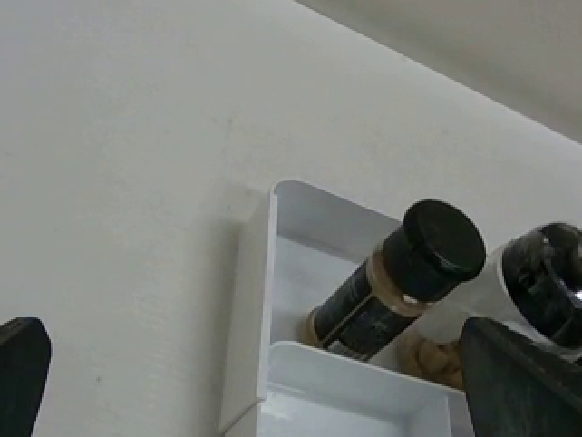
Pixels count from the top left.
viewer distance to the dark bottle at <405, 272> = 0.304 metres.
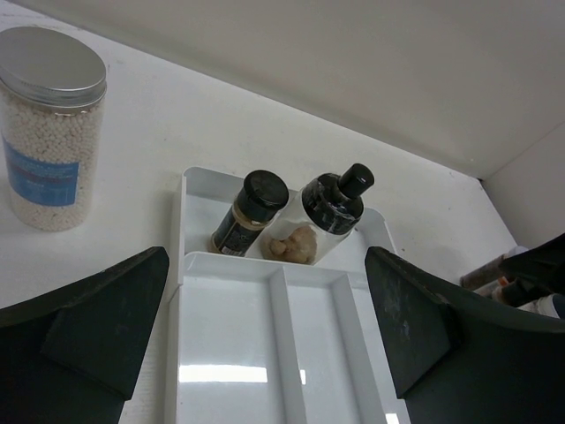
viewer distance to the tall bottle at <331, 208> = 0.307 metres.
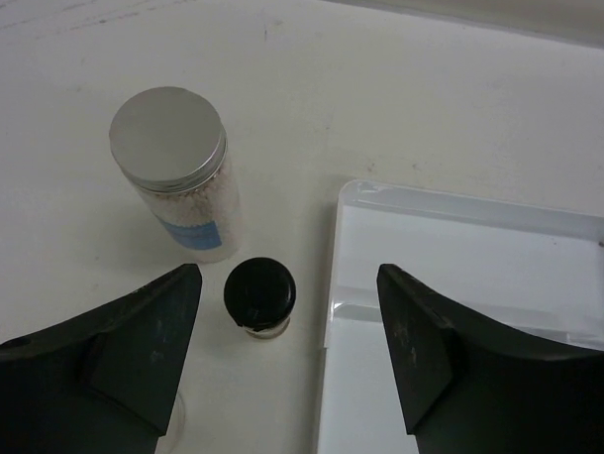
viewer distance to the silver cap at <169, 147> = 0.196 metres.
